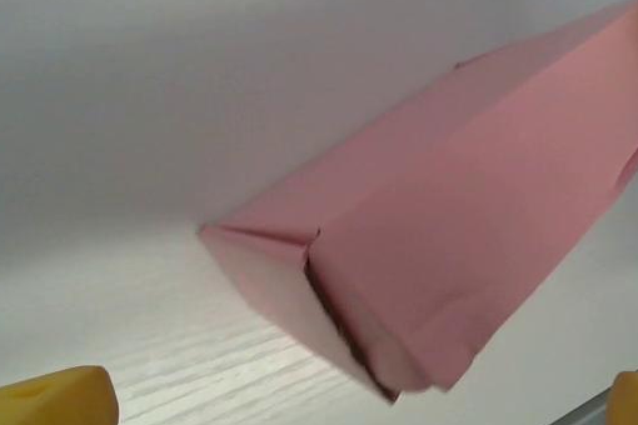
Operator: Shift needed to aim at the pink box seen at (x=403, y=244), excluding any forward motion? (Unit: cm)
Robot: 0.6 cm to the right / 2.4 cm up.
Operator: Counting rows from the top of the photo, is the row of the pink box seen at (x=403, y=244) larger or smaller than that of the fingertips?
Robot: Smaller.
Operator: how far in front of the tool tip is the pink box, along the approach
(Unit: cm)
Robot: 1.6 cm.
